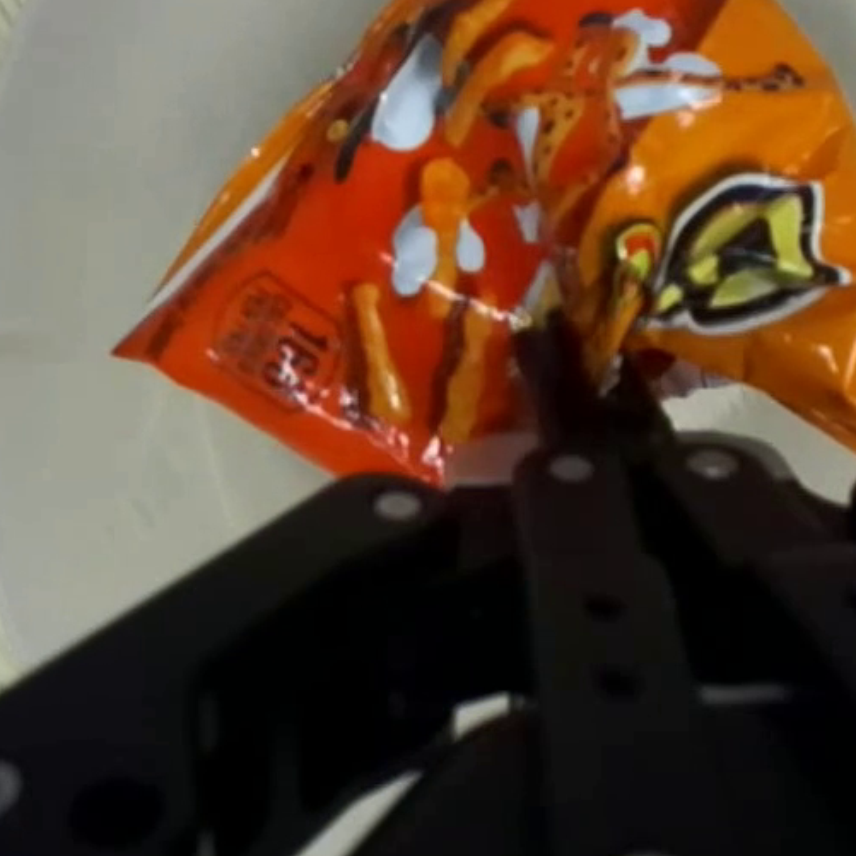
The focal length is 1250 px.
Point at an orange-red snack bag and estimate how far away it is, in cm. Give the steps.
Pixel: (580, 151)
Endpoints: (272, 433), (845, 103)
Size in pixels = √((845 − 272)² + (433 − 103)²) = 661 px
Physical size ≈ 8.1 cm
Depth = focal length × physical size ÷ size in pixels = 1250 × 8.1 ÷ 661 = 15.3 cm
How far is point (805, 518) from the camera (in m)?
0.12
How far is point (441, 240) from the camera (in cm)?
15.7
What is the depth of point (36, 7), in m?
0.14
